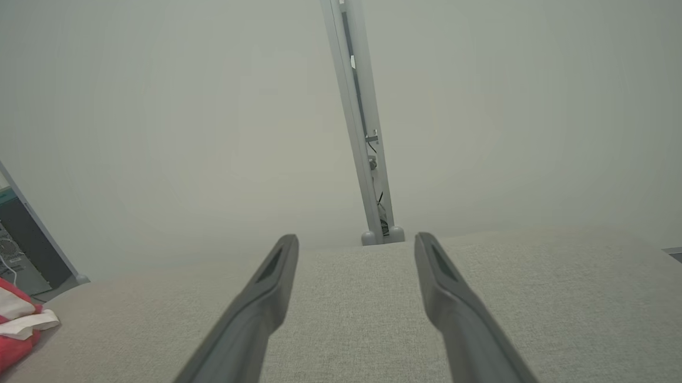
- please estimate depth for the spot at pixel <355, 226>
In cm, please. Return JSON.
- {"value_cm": 77.7}
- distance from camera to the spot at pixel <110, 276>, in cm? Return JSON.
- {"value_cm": 93.2}
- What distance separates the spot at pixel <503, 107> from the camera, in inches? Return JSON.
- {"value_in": 24.7}
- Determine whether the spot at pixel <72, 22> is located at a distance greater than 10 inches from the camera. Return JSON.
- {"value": true}
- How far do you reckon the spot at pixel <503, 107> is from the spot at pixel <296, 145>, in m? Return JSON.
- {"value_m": 0.472}
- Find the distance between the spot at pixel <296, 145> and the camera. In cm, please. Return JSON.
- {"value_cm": 71.5}
